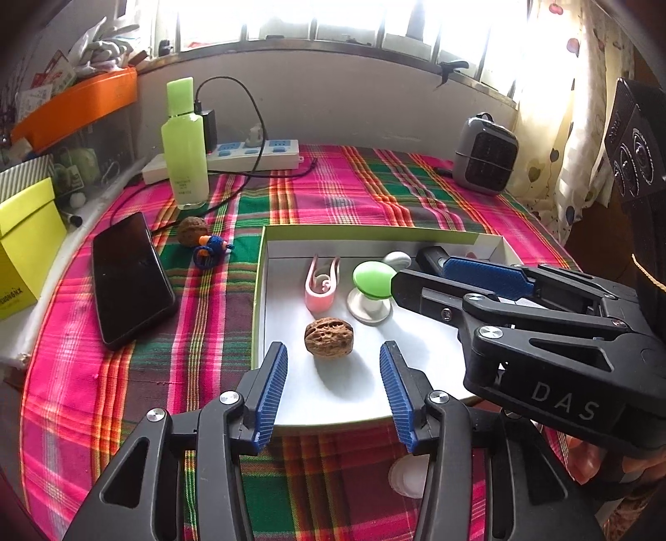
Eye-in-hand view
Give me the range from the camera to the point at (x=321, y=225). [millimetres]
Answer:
Depth: 197 mm.
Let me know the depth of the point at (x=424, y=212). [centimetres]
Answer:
About 29.3 cm from the camera.
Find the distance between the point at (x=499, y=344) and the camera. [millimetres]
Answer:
53 mm or so.
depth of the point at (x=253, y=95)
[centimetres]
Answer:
Approximately 39.5 cm.
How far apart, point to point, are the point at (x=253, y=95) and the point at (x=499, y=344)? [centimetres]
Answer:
Approximately 55.8 cm.
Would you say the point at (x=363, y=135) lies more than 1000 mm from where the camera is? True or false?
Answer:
false
